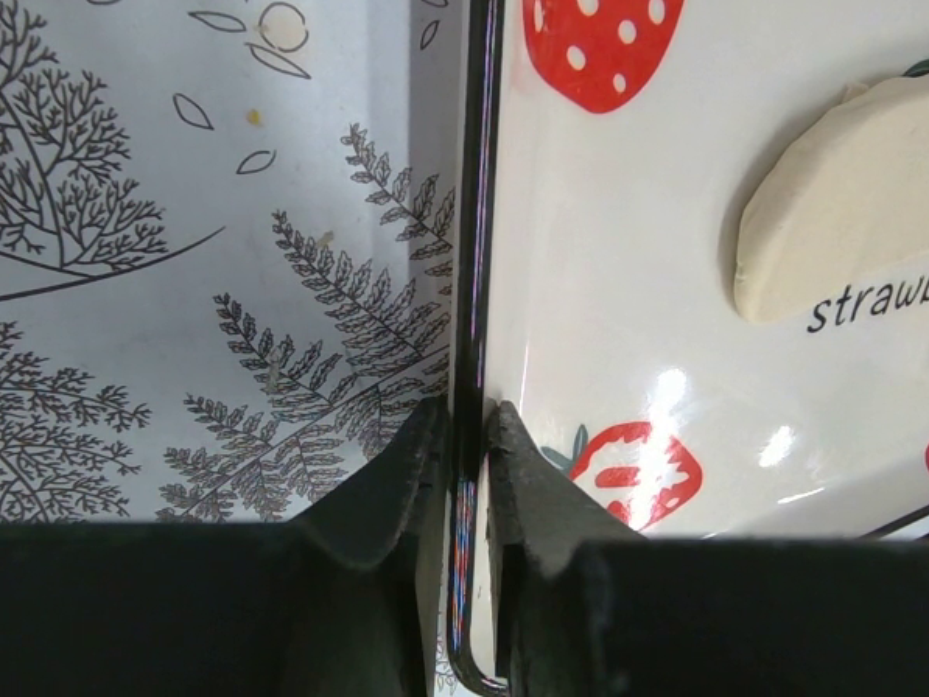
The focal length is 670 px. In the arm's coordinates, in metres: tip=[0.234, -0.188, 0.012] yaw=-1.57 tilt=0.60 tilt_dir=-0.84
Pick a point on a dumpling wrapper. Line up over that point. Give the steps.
Dumpling wrapper: pixel (886, 182)
Where the gripper would land: (463, 414)
Gap right in the picture ~ 0.125 m
Gap up in the picture ~ 0.039 m
Picture right, in the arm's axes = (cos(yaw), sin(yaw)) = (cos(-1.57), sin(-1.57)) = (0.001, -1.000)
Picture up, in the arm's axes = (-sin(yaw), cos(yaw)) = (1.000, 0.001)
Move = gap right * picture right + gap up * picture up = 0.125 * (0.001, -1.000) + 0.039 * (1.000, 0.001) = (0.039, -0.125) m
Target = tip + move = (0.234, -0.188) + (0.039, -0.125) = (0.273, -0.313) m
Length of the move = sqrt(0.039**2 + (-0.125)**2) = 0.131 m
Lined up before the move (within 0.02 m)? 0.131 >= 0.02, so no
